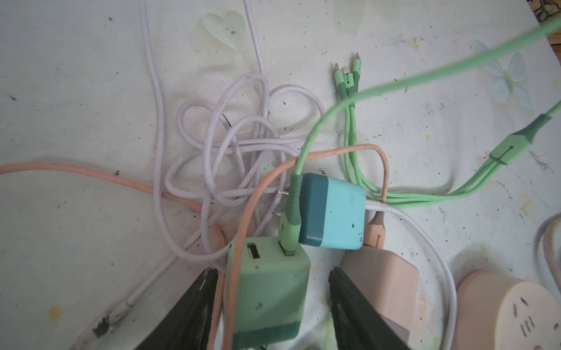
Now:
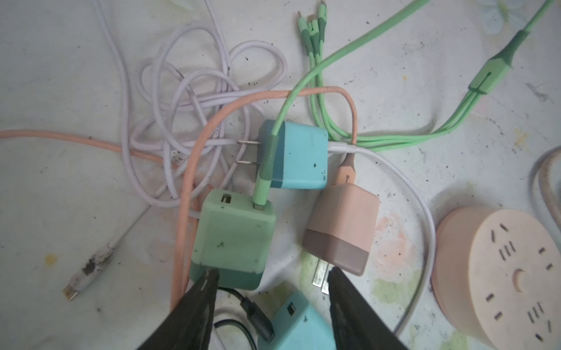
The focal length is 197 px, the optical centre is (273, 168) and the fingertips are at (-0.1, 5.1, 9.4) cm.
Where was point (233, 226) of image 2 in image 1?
[268, 285]
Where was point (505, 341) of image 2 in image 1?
out of view
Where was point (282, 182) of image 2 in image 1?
[321, 242]
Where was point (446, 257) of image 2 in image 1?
[467, 326]
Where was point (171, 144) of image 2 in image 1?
[212, 195]
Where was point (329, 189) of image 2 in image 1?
[363, 250]
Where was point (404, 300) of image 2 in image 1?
out of view
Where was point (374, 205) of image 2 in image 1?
[414, 278]
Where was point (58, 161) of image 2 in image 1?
[79, 196]
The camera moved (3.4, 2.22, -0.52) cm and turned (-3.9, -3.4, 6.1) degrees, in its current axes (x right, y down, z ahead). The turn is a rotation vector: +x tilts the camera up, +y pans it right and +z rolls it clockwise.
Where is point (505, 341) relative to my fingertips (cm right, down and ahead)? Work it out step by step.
In image 1: out of view, so can't triangulate
Depth by eye: about 13.6 cm
Right of the camera: about 15.9 cm
Down from the camera: about 11.2 cm
Offset = (right, down, depth) - fingertips = (15.9, 11.2, 13.6) - (-0.1, 5.1, 9.4) = (16.0, 6.1, 4.2) cm
Between the fingers? no
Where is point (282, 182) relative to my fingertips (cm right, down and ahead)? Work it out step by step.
In image 1: (321, 242)
Lens distortion: small
Without the rotation = (321, 242) rotated by (3.9, 3.4, -6.1) degrees = (339, 222)
Disparity in x = 339 - 282 = 57 px
Pixels from centre = 339 - 273 = 66 px
Depth = (focal length * move right - pixels from centre * move ahead) / disparity = (197 * 3.4 - 66 * (-0.52)) / 57 = (669.8 - (-34.32)) / 57 = 704.12 / 57 = 12.4 cm
Right of the camera = (x - centre x) * depth / focal length = (282 - 273) * 12.4 / 197 = 0.6 cm
Down from the camera = (y - centre y) * depth / focal length = (182 - 168) * 12.4 / 197 = 0.9 cm
Offset = (right, down, depth) - fingertips = (0.6, 0.9, 12.4) - (-0.1, 5.1, 9.4) = (0.7, -4.2, 3.0) cm
Between the fingers? no
